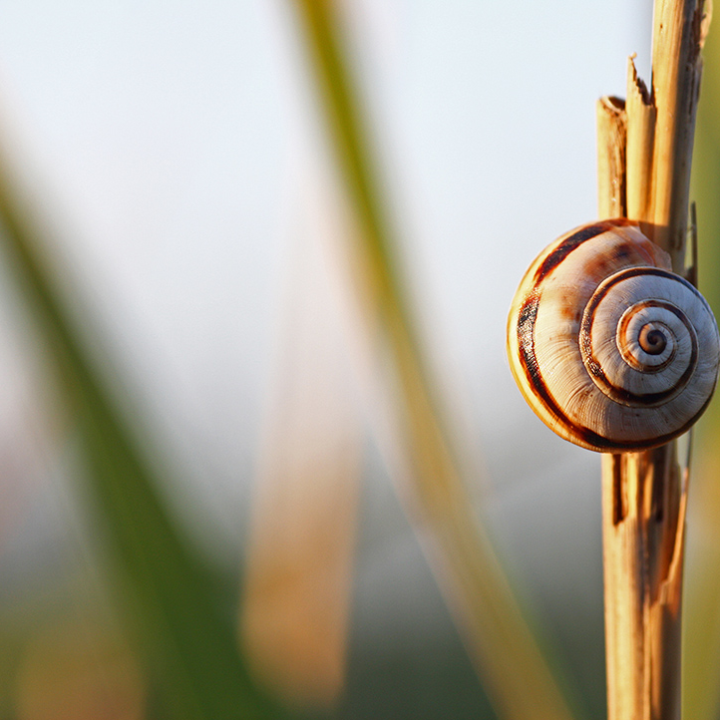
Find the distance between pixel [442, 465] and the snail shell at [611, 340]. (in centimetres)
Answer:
2.0
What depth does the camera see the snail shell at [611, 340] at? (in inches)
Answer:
2.5
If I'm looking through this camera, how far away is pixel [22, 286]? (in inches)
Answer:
2.2
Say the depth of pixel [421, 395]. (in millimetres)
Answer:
75
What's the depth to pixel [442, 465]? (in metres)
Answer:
0.077
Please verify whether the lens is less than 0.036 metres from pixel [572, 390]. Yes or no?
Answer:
no
